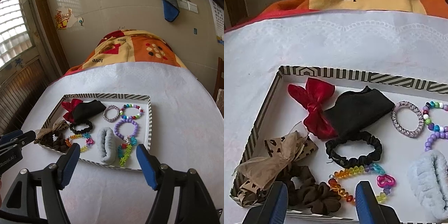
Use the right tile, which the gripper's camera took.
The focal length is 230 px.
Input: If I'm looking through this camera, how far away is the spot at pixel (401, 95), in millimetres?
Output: 366 millimetres
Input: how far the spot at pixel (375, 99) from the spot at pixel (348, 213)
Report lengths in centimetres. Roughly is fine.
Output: 16 centimetres
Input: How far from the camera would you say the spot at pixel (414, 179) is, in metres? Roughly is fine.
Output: 0.25 metres
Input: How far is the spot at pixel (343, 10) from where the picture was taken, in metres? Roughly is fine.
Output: 0.43 metres
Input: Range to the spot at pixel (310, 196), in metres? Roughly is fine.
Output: 0.22 metres
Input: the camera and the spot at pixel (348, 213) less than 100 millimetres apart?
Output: no
